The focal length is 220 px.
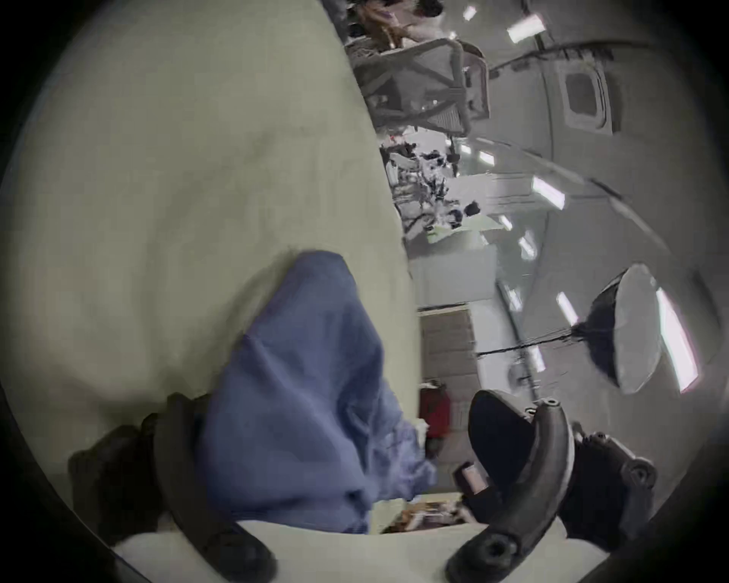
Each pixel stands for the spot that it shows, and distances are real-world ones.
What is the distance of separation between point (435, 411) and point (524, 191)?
657.3 cm

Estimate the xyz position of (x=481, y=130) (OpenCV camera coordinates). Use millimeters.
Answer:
(3531, -4926, 4723)

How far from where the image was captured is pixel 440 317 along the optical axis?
55.52 inches

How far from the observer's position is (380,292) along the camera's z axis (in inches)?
14.40

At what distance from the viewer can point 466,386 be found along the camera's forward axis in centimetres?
101.4

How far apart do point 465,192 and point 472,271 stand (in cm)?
313.5

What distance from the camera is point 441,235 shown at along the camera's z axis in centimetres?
358.0

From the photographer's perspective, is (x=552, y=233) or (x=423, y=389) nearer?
(x=423, y=389)

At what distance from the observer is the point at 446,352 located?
120.2cm

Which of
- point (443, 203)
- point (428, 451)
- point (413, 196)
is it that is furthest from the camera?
point (413, 196)

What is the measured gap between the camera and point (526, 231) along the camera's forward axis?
5.586m

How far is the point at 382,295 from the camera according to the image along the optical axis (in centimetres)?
38.5

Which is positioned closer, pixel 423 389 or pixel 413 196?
pixel 423 389

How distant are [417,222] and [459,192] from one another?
3.204m

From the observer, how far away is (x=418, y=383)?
914 mm

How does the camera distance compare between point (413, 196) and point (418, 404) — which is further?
point (413, 196)

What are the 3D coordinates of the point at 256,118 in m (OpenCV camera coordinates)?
(-0.068, -0.108, 0.095)

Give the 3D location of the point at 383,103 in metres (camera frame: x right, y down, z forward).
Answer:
(0.086, -0.884, 0.755)

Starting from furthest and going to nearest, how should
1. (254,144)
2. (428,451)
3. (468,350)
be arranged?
(468,350) → (428,451) → (254,144)

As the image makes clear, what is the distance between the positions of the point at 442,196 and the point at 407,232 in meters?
0.778

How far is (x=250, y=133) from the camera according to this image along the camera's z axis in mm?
91

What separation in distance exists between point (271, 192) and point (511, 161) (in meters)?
7.401

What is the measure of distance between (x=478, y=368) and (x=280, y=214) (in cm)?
126.4
